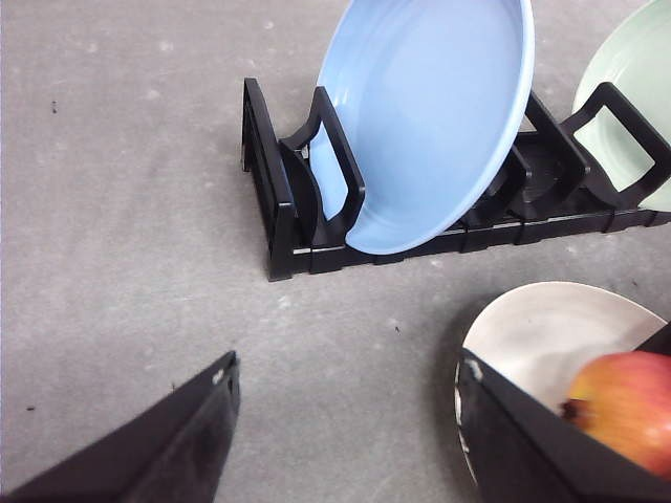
Next, the distance between the pomegranate located at (627,402) and the plate located at (546,335).
A: 4.0 inches
B: 7.8 inches
Answer: A
The spot at (43,241) is how far from the spot at (172,140)?
A: 3.6 inches
B: 5.1 inches
Answer: B
The pomegranate located at (627,402) is how far from the camera?
A: 5.0 inches
B: 9.6 inches
C: 18.6 inches
D: 36.1 inches
Answer: B
how far is it the spot at (626,480) to the spot at (21,464)
A: 11.0 inches
B: 5.7 inches
Answer: A
Is it the case that the plate located at (546,335) lies farther from the camera than the spot at (21,464)?
A: No
B: Yes
Answer: B
The spot at (178,322) and the spot at (172,140): which is further from the camera?
A: the spot at (172,140)
B: the spot at (178,322)
Answer: A
Not the pixel distance, the real one: how far is the spot at (178,322) from the spot at (213,345)?
A: 1.1 inches
B: 0.3 inches
C: 0.5 inches
Answer: A
Distance of the spot at (43,241) from camera < 5 inches?
A: No
B: Yes
Answer: A
